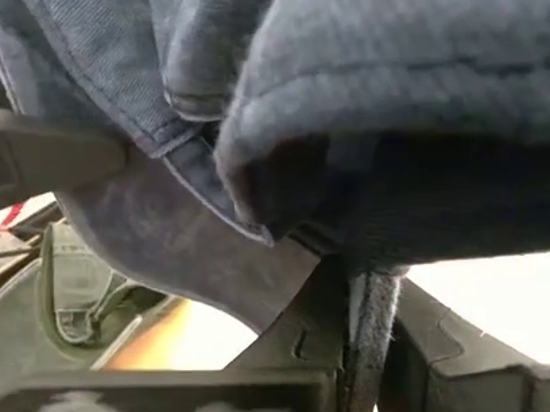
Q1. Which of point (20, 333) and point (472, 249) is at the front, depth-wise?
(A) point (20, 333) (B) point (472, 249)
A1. (B) point (472, 249)

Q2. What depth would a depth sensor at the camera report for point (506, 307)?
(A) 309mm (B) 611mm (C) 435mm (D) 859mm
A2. (C) 435mm

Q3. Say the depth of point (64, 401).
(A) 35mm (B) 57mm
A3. (A) 35mm

